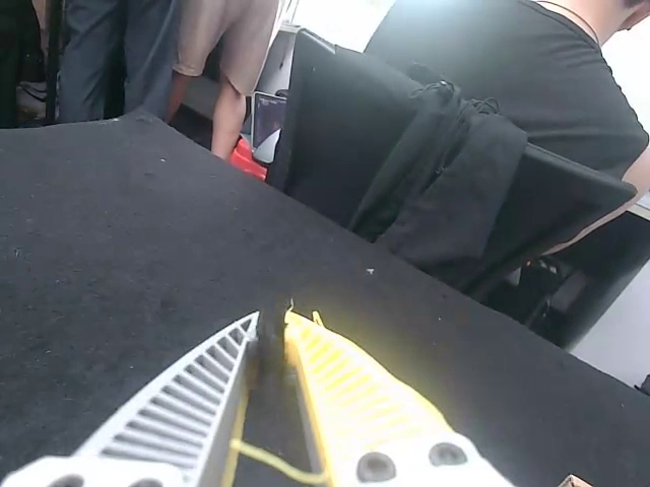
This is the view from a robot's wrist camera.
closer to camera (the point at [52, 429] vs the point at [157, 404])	the point at [157, 404]
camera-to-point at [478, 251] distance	21.4 inches
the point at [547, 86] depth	23.3 inches
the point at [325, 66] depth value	23.3 inches
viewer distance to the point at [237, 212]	18.6 inches
